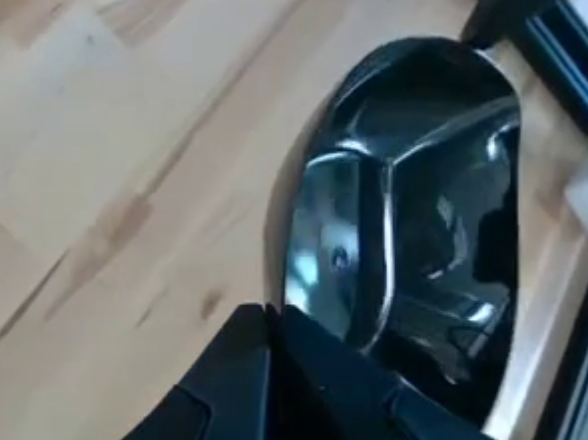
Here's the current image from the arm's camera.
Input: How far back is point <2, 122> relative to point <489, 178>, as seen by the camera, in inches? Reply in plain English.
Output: I'd say 6.8 inches.
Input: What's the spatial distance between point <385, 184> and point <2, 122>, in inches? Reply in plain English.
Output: Estimated: 10.0 inches.
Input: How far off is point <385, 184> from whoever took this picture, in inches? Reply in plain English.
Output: Point <385, 184> sits about 5.5 inches away.
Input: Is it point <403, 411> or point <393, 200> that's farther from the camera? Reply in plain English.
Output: Farther: point <393, 200>
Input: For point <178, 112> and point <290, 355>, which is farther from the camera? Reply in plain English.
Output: Point <178, 112> is more distant.
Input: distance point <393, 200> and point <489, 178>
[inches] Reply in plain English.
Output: I get 1.0 inches.
